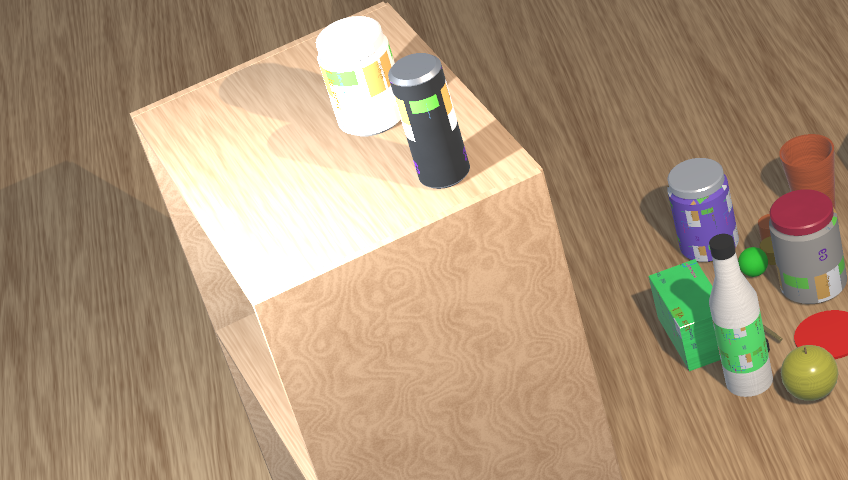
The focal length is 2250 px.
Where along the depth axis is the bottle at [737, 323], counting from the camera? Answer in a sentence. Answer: Its depth is about 9.1 feet.
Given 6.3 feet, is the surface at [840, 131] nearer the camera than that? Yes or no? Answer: No
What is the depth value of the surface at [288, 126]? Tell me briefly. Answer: Depth: 7.9 feet.
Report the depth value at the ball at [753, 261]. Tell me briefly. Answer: Depth: 9.9 feet.
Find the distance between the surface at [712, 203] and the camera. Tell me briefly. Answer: Estimated at 9.9 feet.
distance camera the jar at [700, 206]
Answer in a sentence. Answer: It's roughly 9.9 feet from the lens.
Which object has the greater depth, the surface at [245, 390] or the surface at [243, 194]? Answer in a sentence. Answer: That would be the surface at [245, 390].
